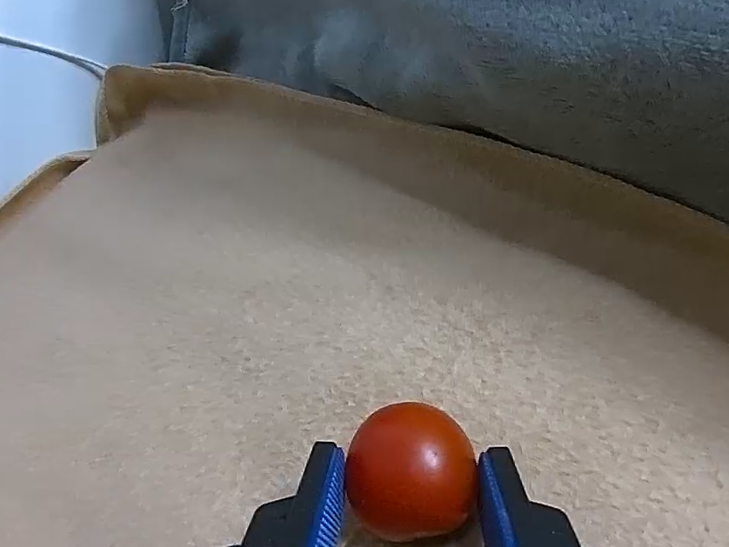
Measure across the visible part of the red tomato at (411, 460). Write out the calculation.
Actual size ≈ 3.3 cm
Edges: (411, 401), (411, 541)
Size in the image = 541 − 401 = 140 px
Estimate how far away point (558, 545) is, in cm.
8.5
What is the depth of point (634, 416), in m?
0.133
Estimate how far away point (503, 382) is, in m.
0.147
